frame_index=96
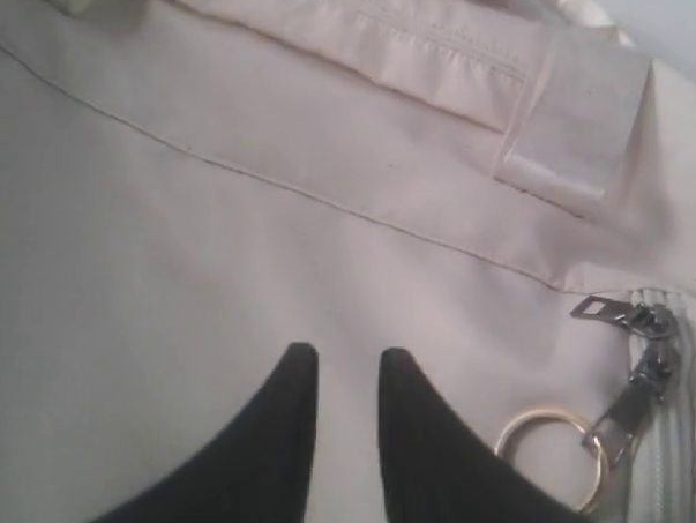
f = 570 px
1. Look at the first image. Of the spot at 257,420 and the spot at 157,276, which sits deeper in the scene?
The spot at 157,276
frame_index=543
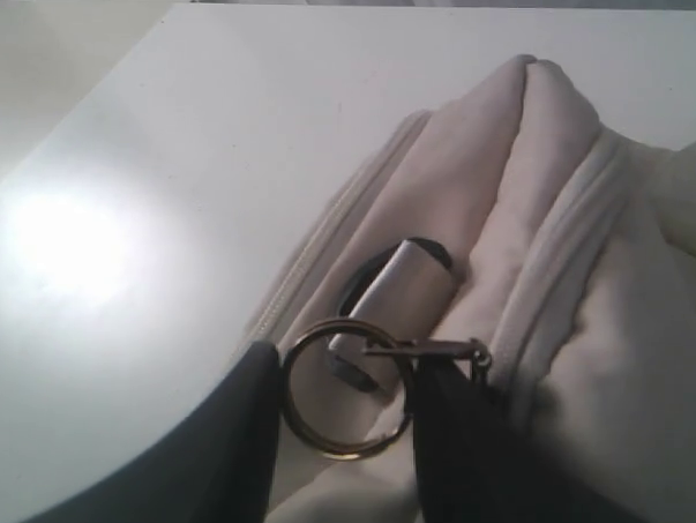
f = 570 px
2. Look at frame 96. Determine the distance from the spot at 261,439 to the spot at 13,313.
19.8 centimeters
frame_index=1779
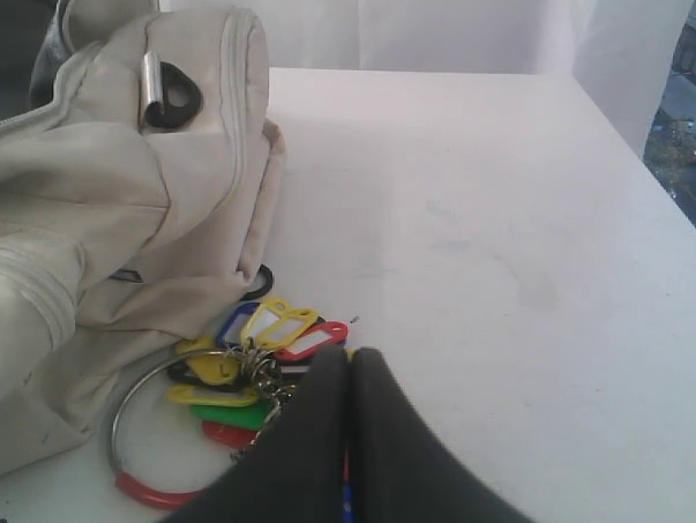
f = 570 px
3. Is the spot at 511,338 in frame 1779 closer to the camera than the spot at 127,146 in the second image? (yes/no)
Yes
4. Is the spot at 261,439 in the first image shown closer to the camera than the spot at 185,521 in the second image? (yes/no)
No
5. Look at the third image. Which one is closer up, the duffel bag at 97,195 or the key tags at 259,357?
The duffel bag
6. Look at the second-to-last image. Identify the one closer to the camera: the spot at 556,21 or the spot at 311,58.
The spot at 556,21
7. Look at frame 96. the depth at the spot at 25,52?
26.0 centimeters
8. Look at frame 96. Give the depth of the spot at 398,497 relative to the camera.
9.1 centimeters
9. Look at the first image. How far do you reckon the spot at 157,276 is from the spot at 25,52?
12.4 centimeters
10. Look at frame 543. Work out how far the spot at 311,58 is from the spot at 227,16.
24.1 centimeters
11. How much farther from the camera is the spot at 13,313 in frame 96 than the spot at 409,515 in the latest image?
17.1 centimeters
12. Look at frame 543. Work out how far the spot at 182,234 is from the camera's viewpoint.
53.8 centimeters
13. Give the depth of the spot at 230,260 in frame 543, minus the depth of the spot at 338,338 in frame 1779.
16.5 centimeters
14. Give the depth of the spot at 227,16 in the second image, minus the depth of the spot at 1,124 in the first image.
54.1 centimeters
